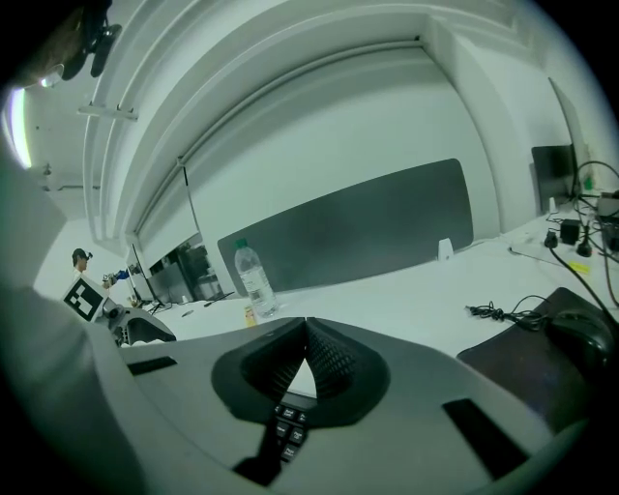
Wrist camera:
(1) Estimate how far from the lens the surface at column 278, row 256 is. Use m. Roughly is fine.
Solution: 0.44 m
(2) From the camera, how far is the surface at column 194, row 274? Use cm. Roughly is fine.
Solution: 107 cm
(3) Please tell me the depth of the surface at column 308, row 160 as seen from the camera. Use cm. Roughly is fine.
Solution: 61 cm
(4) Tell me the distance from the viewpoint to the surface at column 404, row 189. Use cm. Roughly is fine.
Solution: 30 cm
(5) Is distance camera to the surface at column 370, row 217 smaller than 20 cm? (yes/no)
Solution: No
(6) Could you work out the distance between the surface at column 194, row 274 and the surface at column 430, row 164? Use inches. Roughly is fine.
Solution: 62 in
